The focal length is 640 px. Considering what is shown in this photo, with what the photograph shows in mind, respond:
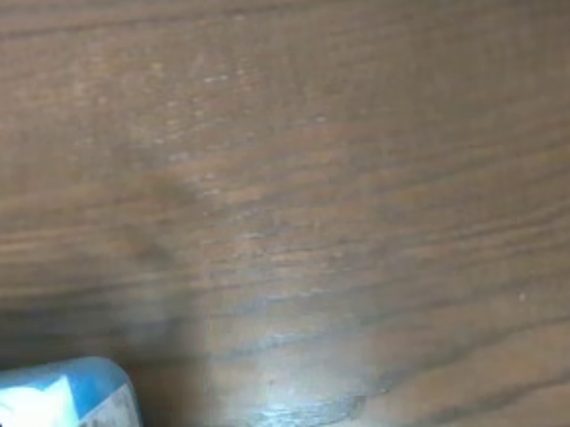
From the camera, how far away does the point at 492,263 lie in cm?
25.2

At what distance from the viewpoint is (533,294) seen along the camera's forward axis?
25.0 cm

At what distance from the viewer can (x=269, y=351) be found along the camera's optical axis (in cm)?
26.7

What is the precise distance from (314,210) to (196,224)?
5.0 centimetres

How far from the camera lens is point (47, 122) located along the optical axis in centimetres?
28.0

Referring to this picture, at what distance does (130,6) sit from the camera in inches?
10.79

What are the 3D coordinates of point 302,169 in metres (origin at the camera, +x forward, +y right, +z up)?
(0.264, 0.008, 0.018)

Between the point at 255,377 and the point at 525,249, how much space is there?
0.406 feet

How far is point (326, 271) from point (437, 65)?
95 millimetres

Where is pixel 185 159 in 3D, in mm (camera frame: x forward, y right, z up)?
(271, -41, 22)

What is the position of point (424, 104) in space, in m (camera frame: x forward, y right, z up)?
(0.256, 0.056, 0.044)

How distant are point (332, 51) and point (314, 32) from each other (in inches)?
0.42

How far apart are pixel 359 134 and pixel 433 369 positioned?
0.332 ft

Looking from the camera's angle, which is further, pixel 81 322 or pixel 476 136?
pixel 81 322

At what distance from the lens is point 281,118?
26.5 cm

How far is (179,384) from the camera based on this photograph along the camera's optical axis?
0.896 feet

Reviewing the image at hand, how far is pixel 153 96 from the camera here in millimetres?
273

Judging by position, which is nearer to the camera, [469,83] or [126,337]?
[469,83]

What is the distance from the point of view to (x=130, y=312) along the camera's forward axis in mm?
276

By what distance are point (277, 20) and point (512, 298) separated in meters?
0.148
